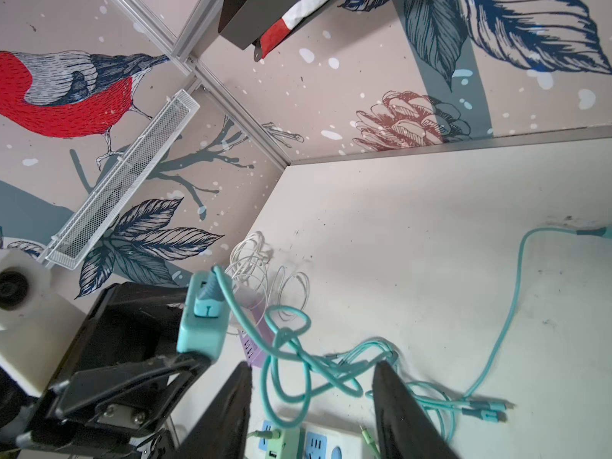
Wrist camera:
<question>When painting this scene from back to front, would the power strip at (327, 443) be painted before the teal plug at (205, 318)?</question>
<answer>yes</answer>
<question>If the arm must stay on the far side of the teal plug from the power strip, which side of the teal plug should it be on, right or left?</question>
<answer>left</answer>
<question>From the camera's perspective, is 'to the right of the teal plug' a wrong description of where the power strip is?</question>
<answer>no</answer>
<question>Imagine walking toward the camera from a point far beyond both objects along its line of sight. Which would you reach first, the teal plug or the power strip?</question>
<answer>the power strip</answer>
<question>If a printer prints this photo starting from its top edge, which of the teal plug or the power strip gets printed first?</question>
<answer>the teal plug</answer>
